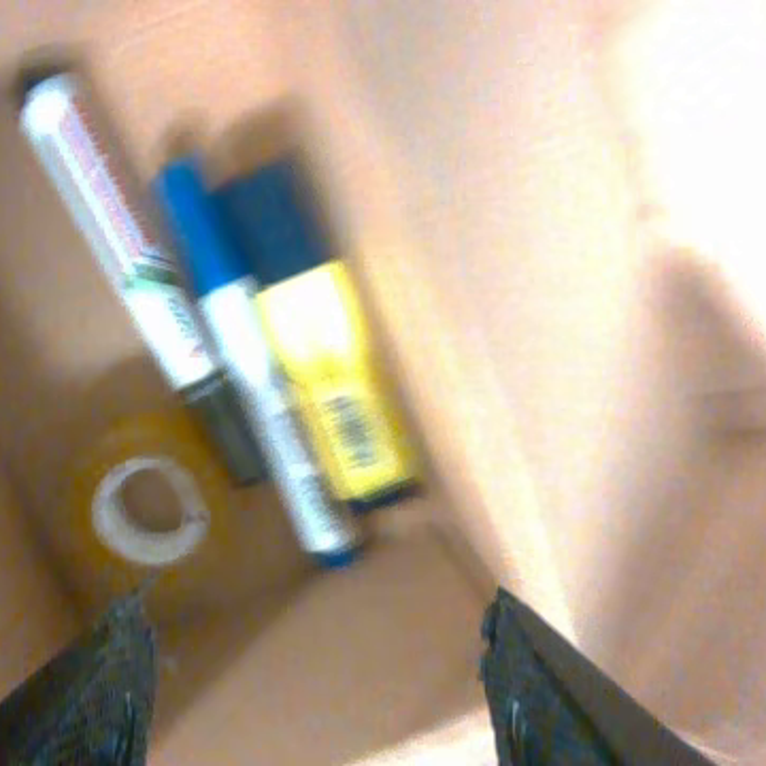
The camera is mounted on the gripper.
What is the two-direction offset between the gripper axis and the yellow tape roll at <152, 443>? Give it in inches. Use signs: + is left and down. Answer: +2.2, +1.5
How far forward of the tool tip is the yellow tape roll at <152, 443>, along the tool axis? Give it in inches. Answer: 4.7
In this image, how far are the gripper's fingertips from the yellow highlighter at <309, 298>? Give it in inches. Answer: 5.2
